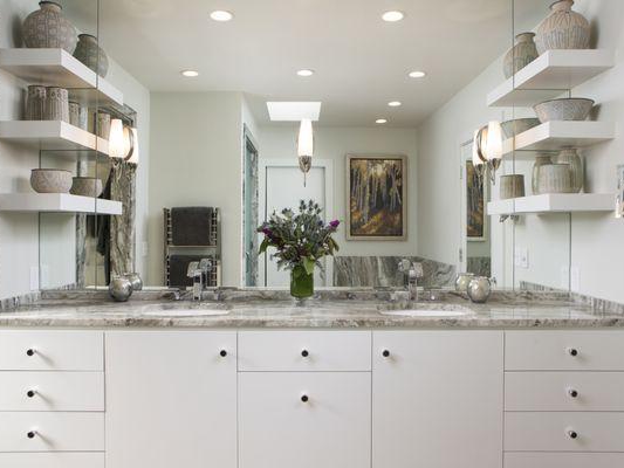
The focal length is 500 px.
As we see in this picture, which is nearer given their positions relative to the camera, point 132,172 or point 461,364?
point 461,364

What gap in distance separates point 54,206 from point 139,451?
113 centimetres

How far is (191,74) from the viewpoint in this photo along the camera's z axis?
2.69 m

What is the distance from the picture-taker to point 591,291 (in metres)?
2.36

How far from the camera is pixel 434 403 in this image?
2.07 m

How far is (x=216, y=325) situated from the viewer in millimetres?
2079

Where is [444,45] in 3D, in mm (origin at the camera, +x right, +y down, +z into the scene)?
(687, -983, 2628)

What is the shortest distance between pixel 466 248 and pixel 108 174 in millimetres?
1931

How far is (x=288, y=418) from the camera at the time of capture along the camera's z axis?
2.07 meters

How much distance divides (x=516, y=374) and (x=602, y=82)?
134cm

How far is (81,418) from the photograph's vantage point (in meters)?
2.06

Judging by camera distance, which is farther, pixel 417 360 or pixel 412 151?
pixel 412 151

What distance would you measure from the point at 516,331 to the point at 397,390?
1.79ft

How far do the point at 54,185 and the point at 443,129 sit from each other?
77.3 inches

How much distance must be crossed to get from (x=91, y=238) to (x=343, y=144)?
1420 mm

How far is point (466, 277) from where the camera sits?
265cm

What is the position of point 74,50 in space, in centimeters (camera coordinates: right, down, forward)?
(-120, -93, 254)

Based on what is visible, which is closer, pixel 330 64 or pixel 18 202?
pixel 18 202

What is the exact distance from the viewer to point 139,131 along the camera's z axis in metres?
2.68

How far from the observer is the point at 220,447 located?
2.07m

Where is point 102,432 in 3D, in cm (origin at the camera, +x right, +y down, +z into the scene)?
(-86, 82, 206)
